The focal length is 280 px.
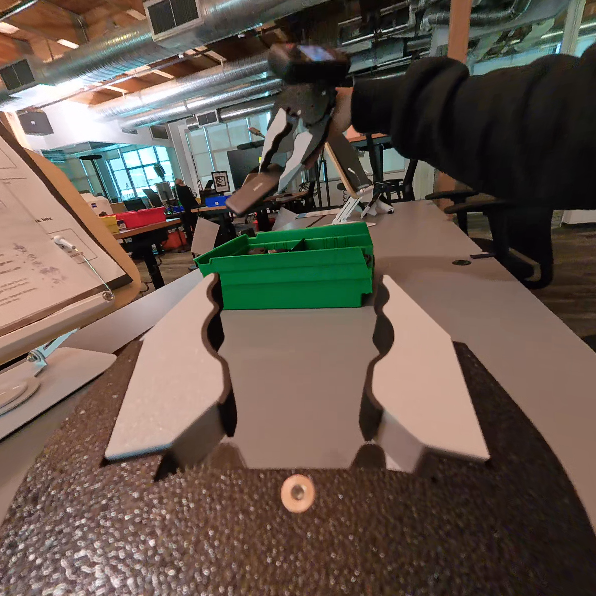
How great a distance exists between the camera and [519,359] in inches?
11.15

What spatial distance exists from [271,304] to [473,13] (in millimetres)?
5319

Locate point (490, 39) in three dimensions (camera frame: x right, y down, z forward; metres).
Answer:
(3.154, -4.211, 4.597)

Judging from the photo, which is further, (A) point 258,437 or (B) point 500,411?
(A) point 258,437

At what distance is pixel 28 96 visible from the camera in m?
4.239

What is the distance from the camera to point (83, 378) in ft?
1.186

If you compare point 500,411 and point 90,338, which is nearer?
point 500,411

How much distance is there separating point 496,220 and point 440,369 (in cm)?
113.4

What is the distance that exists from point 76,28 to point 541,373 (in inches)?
249.94

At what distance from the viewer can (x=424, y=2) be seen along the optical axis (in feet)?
11.576

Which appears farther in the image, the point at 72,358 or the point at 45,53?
the point at 45,53

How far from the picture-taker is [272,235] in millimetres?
643

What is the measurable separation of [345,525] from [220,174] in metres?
4.894

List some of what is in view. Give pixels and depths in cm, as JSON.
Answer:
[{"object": "green bin", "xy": [291, 277], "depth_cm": 44.5}, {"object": "stand", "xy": [47, 330], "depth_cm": 28.0}, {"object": "grey bench", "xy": [470, 313], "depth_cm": 38.0}]

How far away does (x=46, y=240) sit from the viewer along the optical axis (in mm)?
329

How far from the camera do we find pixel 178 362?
0.269 ft

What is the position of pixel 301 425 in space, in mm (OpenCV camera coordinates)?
(3, 115, 246)

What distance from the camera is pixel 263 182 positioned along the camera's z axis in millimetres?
464
